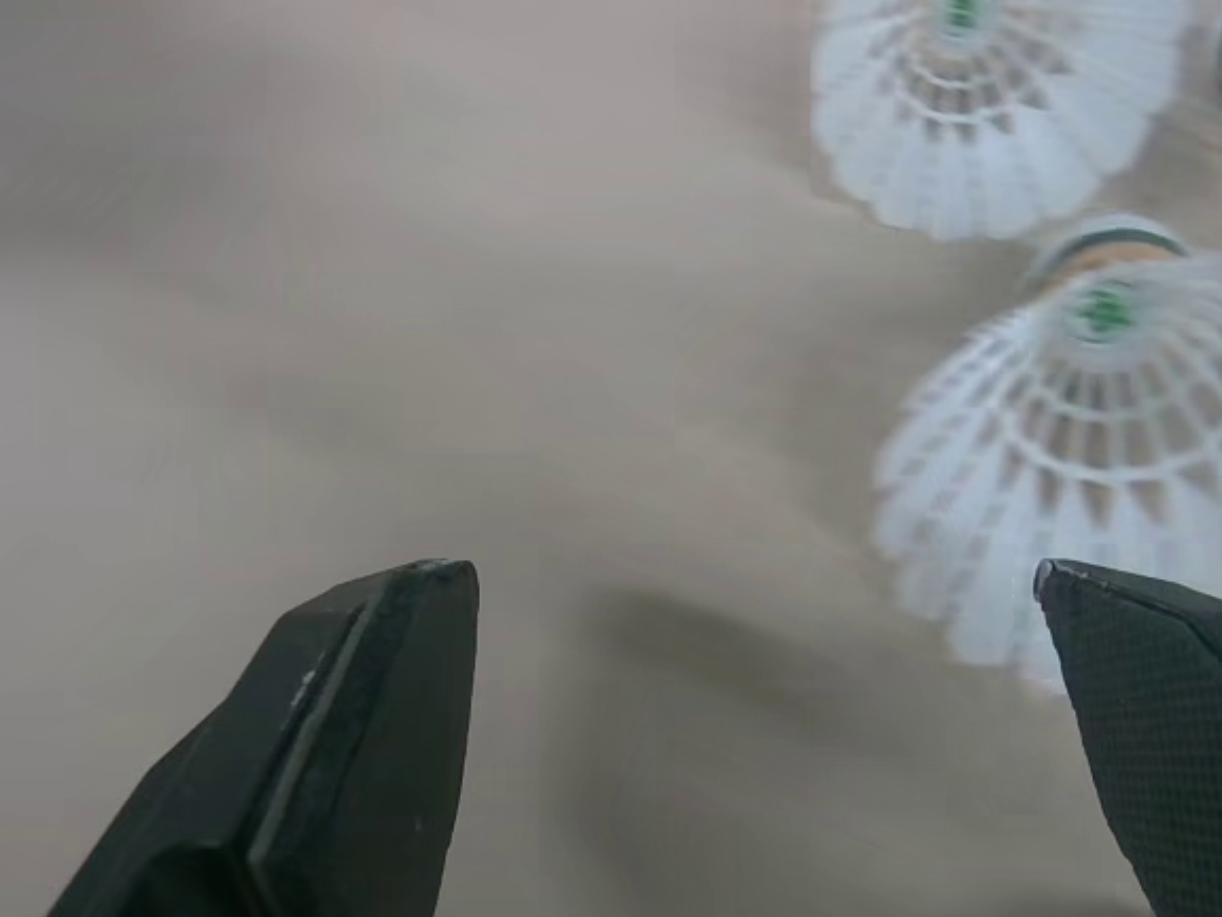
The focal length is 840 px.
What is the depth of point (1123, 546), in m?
0.121
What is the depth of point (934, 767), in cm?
9.9
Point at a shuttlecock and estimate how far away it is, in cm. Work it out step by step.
Location: (974, 117)
Edges: (813, 119), (1150, 119)
Span in pixels = 1150 - 813 = 337 px
Actual span ≈ 7.2 cm
Distance = focal length * actual span / span in pixels = 840 * 7.2 / 337 = 17.9 cm
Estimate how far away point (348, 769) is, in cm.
6.1
